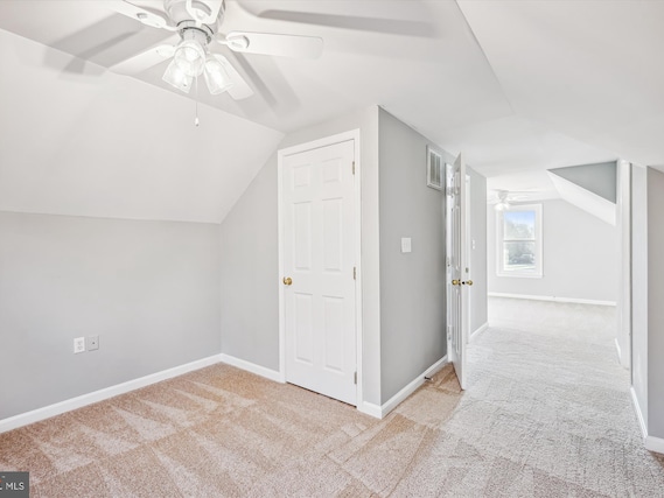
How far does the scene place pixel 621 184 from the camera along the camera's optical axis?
144 inches

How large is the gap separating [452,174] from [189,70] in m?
2.80

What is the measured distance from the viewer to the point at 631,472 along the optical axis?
1907 millimetres

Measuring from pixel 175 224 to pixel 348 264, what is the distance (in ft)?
5.66

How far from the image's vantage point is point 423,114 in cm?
261

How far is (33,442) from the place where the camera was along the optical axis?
2.10m

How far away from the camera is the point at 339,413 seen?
2506 millimetres

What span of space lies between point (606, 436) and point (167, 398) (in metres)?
3.09

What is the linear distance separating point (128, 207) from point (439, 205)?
2820mm

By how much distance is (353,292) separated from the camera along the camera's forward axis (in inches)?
103

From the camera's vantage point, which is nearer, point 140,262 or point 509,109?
point 509,109

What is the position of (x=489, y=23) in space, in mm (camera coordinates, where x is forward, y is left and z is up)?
(1360, -607, 871)

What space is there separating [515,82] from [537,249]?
21.8 ft

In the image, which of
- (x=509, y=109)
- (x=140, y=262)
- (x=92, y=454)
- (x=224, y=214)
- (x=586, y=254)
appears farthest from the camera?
(x=586, y=254)

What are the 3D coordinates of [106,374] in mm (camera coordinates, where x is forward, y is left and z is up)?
(2740, 1817, -1015)

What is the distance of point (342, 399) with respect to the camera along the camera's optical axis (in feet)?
8.80

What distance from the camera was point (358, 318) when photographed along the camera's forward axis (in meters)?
2.57

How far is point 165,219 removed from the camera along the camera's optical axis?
123 inches

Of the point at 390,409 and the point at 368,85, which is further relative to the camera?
the point at 390,409

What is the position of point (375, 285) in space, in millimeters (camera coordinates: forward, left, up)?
(2485, -305, -258)

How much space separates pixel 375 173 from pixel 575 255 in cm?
660

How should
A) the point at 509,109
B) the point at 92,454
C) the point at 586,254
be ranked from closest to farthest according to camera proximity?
the point at 92,454 → the point at 509,109 → the point at 586,254

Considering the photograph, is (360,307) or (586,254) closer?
(360,307)
